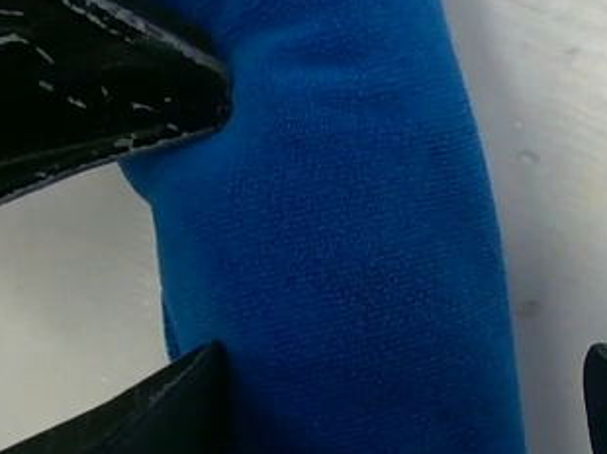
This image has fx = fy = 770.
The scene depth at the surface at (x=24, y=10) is 4.9 in.
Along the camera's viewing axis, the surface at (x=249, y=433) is 5.6 in out.
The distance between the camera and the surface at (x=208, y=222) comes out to 5.6 in.
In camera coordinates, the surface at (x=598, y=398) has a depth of 5.5 in.
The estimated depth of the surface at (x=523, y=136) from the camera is 6.9 in.
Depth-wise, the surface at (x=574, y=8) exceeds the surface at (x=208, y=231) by 1.1 in.
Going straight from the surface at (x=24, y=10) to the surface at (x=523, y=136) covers 4.2 in.
